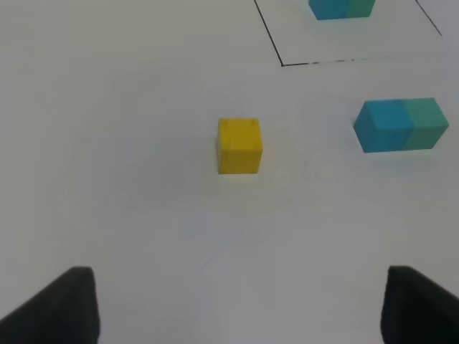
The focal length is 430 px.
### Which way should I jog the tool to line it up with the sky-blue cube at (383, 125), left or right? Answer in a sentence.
Relative to the gripper, the sky-blue cube at (383, 125) is on the right.

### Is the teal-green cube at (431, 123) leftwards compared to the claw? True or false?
false

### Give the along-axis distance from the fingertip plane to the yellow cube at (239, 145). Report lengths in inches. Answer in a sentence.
The fingertips would come level with the yellow cube at (239, 145) after a forward move of 11.4 inches.

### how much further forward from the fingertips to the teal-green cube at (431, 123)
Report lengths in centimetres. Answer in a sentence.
The forward offset of the teal-green cube at (431, 123) from the gripper's fingertips along the gripper's axis is 33.4 centimetres.

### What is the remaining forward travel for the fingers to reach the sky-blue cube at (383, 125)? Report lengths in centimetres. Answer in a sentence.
The along-axis distance from the fingertips to the sky-blue cube at (383, 125) works out to 32.8 centimetres.

